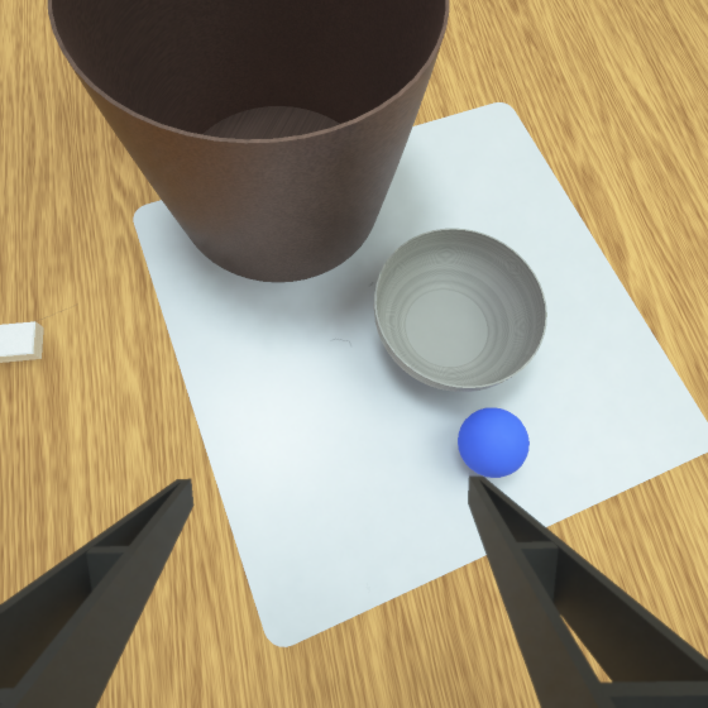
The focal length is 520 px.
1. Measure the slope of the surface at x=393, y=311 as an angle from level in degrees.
approximately 39°
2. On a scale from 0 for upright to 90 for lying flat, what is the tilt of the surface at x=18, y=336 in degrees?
approximately 90°
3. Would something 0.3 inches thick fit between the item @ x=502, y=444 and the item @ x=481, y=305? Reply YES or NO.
YES
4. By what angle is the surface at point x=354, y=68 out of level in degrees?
approximately 83°
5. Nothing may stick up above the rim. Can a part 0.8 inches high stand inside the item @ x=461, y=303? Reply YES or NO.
YES
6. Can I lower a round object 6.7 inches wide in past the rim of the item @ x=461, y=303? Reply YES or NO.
NO
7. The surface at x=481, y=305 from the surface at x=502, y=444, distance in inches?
approximately 4.1 inches
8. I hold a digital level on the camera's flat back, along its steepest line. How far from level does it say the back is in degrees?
approximately 19°
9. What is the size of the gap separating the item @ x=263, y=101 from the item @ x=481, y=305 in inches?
approximately 1.0 inches
